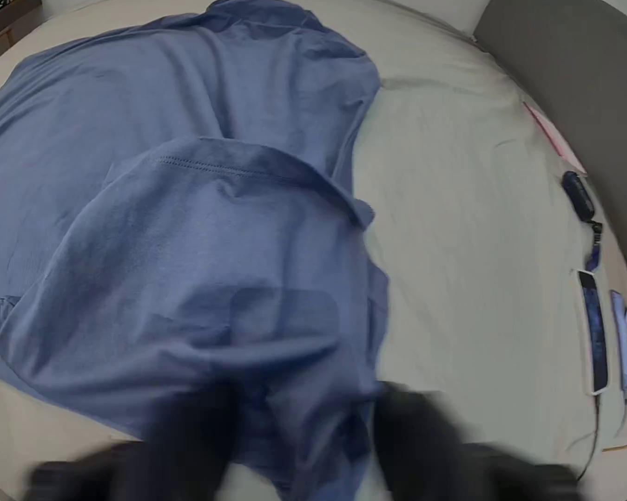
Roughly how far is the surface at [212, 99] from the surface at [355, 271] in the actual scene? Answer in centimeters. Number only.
19.4
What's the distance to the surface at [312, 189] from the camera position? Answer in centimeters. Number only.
14.7
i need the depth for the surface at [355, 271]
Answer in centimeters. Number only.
14.0
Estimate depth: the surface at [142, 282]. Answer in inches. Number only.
4.5
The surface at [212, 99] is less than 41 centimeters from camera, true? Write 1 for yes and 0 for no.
1
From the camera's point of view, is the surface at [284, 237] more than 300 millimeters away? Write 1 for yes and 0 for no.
0
